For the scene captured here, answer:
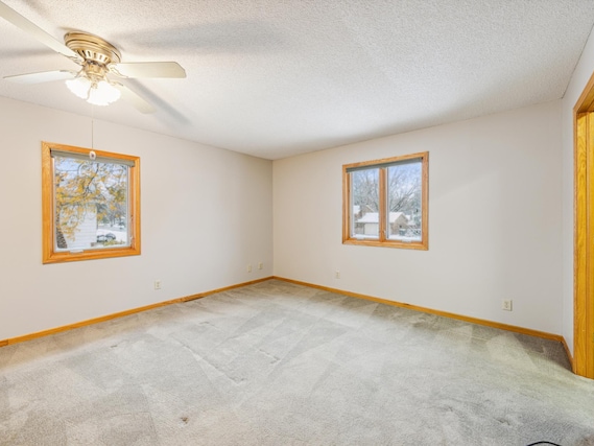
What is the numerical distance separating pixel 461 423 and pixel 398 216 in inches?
103

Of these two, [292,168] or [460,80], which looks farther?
[292,168]

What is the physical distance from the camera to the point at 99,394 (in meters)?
1.88

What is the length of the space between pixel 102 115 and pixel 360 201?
3.52 m

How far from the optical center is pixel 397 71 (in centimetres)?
215

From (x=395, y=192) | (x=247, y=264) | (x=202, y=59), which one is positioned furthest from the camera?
(x=247, y=264)

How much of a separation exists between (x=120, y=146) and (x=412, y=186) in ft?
12.4

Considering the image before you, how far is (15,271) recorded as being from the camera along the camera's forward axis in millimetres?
2632

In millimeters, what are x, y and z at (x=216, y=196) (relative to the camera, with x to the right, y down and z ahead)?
(-1305, -423, 4421)

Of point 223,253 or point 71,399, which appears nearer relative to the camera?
point 71,399

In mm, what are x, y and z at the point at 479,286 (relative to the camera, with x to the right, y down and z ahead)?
(2059, 719, 3166)

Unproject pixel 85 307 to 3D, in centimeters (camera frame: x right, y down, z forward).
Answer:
(-240, 96, 306)

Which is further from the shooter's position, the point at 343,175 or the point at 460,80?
the point at 343,175

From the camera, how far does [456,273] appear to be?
332 centimetres

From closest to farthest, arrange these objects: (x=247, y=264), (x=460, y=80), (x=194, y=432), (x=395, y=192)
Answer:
(x=194, y=432) → (x=460, y=80) → (x=395, y=192) → (x=247, y=264)

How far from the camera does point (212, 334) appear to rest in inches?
112

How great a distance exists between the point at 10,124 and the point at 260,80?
2515mm

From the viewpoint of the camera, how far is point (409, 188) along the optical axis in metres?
3.76

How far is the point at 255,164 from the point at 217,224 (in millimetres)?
1357

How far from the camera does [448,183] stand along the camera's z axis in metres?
3.36

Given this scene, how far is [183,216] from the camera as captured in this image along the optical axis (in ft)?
13.1

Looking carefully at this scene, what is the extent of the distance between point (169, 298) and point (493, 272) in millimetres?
4041

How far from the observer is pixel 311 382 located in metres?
2.05
